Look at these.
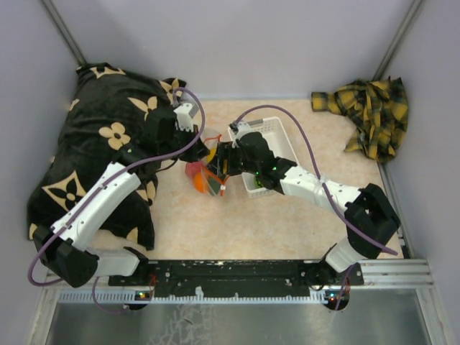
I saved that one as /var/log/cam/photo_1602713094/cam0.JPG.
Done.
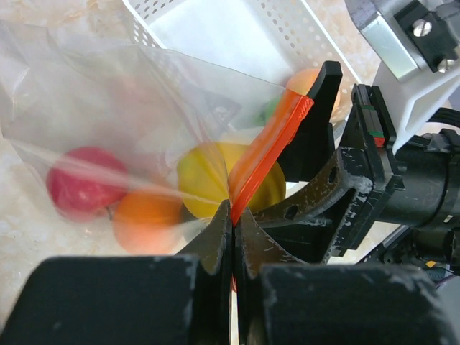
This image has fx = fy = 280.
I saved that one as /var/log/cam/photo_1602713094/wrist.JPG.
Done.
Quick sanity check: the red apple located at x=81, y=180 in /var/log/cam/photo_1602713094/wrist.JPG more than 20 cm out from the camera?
Yes

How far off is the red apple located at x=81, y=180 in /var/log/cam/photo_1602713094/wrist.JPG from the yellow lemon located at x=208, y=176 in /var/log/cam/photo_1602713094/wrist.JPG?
21.6 cm

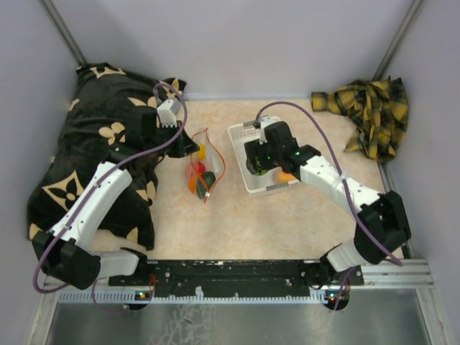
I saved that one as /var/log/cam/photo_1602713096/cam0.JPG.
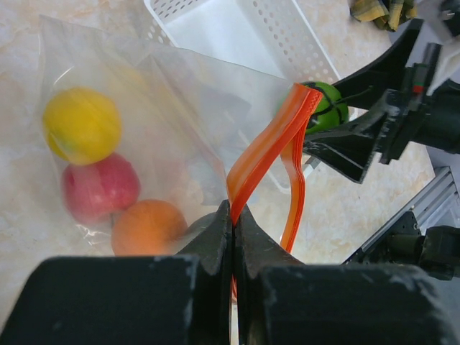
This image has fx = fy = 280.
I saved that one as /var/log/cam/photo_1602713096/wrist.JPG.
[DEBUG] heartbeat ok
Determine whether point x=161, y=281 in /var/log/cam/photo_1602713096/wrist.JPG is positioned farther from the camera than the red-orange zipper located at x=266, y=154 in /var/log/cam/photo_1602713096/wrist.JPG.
No

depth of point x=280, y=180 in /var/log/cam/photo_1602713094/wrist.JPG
20.0 cm

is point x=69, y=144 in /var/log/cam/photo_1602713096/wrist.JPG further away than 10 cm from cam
Yes

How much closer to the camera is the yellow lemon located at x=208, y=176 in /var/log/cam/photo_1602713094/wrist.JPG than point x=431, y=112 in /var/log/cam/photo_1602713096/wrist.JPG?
5.7 cm

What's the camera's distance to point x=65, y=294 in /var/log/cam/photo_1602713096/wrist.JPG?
3.2 cm

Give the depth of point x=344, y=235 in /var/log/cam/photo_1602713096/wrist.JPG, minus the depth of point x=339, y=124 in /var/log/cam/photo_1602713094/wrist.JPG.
14.9 cm

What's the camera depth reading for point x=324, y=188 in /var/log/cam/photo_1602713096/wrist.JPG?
51.6 cm

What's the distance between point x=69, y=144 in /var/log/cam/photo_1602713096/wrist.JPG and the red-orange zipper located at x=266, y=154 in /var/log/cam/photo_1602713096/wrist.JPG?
25.8 cm

